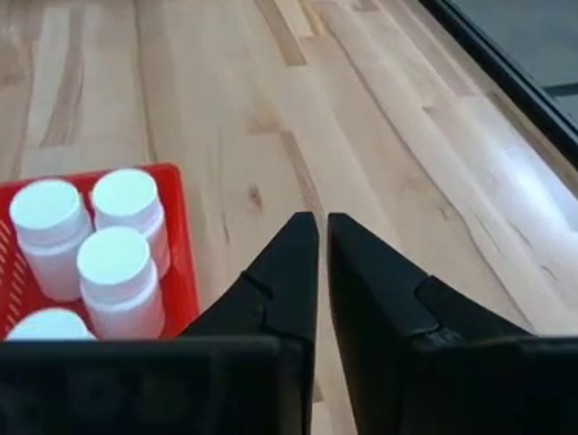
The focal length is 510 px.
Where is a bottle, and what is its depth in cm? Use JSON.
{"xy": [118, 267], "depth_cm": 24.8}
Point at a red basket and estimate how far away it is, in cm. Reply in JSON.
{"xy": [0, 297], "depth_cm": 27.8}
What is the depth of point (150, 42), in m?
0.530
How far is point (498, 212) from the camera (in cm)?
38.9
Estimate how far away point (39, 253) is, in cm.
27.0
